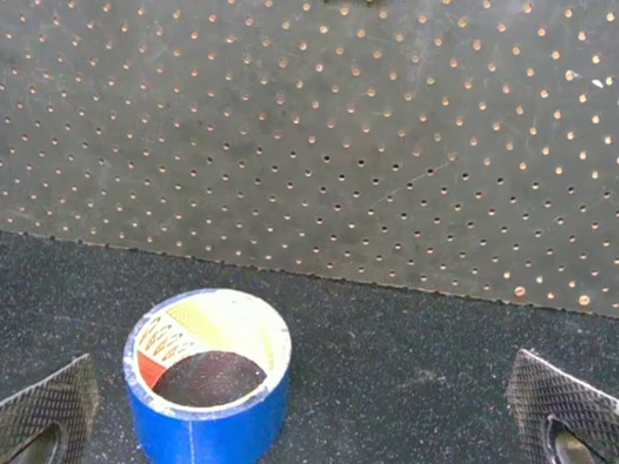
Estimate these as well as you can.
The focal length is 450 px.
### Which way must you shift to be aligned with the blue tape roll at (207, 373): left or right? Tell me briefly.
Hmm, left.

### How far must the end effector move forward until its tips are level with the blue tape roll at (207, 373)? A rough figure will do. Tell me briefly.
Approx. 13 centimeters.

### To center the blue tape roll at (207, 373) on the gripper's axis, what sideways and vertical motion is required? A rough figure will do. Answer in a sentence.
It's 7 centimeters left and 15 centimeters down in the gripper's frame.

